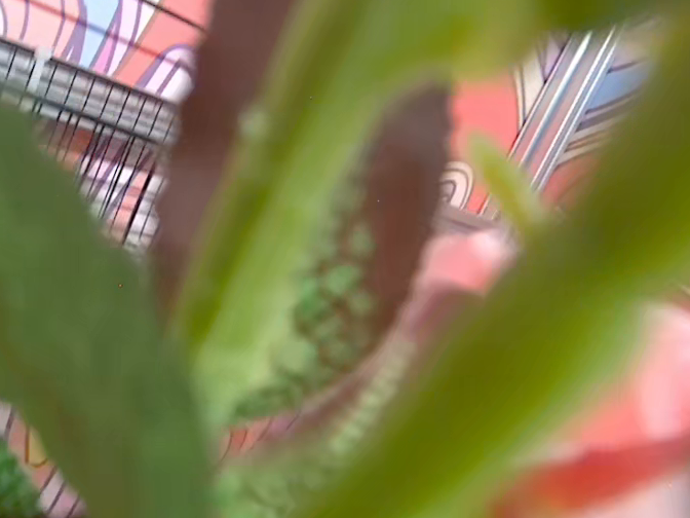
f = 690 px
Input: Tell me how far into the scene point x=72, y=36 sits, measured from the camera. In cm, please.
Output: 39.8 cm from the camera.
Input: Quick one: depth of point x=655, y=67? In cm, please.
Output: I'd estimate 8.0 cm.
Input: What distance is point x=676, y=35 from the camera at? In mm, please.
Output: Approximately 77 mm.
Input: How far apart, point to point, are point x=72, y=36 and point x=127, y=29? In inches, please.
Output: Somewhere around 1.6 in.
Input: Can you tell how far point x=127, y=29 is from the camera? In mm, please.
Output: 427 mm from the camera.
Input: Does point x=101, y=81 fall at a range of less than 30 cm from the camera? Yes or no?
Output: No
